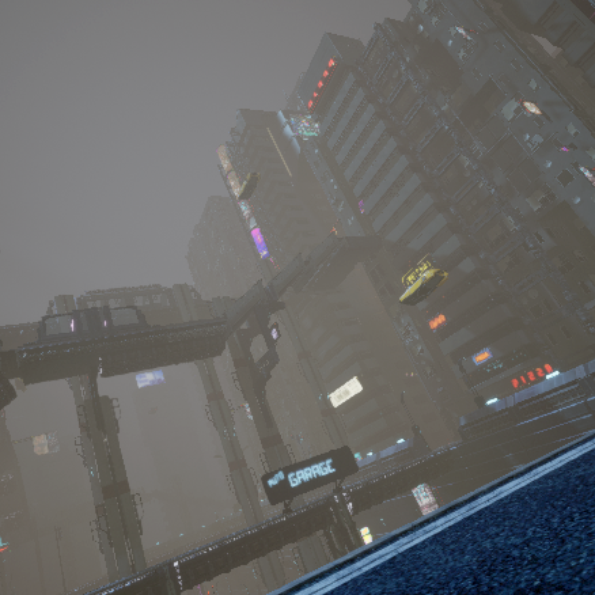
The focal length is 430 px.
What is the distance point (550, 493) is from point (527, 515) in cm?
73

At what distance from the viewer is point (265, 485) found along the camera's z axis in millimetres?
28669

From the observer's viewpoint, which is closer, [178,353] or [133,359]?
[133,359]

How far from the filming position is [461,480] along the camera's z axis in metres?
39.8

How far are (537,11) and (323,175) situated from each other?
31528mm

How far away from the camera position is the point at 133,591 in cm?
2423

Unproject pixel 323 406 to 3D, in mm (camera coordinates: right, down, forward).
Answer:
(3476, 15708, 61384)

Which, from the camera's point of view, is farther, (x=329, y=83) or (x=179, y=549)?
(x=179, y=549)

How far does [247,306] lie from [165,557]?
5443 centimetres

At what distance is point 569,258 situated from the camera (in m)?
44.4

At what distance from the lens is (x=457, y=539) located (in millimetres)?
3932

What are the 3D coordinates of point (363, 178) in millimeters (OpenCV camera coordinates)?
(8388, -15539, 59761)

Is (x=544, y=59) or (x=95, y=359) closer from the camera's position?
(x=95, y=359)

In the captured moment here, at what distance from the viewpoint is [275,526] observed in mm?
29562

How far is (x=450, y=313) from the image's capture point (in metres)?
50.5

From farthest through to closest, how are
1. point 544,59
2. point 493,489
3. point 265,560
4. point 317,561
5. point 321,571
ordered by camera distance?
point 544,59 > point 265,560 > point 317,561 > point 493,489 > point 321,571

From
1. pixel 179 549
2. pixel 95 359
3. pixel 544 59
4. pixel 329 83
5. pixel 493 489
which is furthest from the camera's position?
pixel 179 549

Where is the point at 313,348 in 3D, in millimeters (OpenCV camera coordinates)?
(2414, 9351, 77667)

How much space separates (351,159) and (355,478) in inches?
1656

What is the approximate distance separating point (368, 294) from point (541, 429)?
4476 centimetres

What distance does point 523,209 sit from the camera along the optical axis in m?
46.1

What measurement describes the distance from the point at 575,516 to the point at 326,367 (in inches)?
2817

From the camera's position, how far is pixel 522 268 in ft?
153
